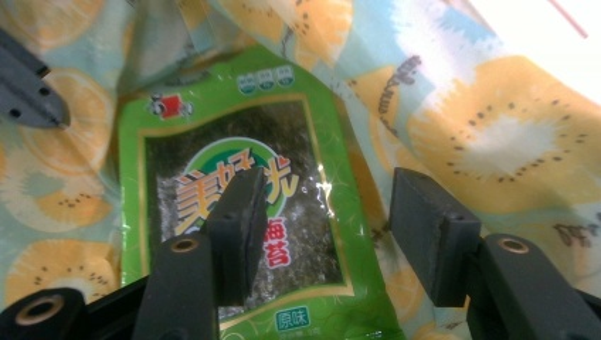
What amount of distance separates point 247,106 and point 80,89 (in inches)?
2.99

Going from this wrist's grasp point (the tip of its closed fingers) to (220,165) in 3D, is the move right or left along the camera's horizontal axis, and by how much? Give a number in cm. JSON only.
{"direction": "left", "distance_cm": 4.5}

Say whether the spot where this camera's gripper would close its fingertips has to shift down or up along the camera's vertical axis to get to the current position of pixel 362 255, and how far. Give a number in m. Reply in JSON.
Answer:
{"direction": "down", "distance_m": 0.026}

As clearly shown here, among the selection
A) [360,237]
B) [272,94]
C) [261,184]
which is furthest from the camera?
[272,94]

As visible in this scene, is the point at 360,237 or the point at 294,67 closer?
the point at 360,237

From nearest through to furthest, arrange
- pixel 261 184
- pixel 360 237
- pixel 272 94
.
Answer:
pixel 261 184 → pixel 360 237 → pixel 272 94

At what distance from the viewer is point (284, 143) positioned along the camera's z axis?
14.1cm

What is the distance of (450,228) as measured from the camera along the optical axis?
7.0 cm

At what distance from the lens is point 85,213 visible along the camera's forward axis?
0.137m

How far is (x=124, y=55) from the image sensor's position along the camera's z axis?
0.470ft

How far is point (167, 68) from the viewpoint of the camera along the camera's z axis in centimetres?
16.0

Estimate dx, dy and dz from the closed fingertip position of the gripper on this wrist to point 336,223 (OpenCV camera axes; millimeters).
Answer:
(6, 13, 15)

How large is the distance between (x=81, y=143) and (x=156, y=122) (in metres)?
0.034

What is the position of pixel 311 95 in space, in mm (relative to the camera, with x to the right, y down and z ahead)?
(6, -36, 147)

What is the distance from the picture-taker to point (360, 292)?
4.62 inches

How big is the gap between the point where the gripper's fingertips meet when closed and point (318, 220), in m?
0.020

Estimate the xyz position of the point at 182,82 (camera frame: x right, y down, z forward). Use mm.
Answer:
(-59, -45, 156)

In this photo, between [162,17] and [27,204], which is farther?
[162,17]

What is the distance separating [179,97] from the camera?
0.501 feet

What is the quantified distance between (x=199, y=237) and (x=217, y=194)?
6.9 cm

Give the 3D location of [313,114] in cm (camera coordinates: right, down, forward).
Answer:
(0.7, -2.7, 14.4)

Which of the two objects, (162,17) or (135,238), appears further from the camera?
(162,17)

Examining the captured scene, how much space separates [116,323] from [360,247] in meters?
0.087

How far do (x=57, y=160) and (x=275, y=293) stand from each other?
0.370ft

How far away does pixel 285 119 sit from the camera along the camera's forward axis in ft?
0.475

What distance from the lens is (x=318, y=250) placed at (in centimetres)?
12.4
